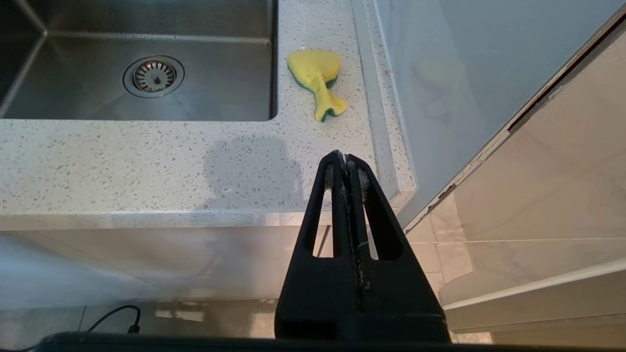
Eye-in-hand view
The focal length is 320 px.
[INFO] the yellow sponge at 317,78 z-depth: 34 cm
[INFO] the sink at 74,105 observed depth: 56 cm
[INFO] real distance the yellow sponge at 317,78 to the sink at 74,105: 50 cm
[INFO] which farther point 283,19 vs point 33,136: Point 283,19
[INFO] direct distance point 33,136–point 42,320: 92 cm
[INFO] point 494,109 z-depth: 18 cm
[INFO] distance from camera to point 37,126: 30 cm
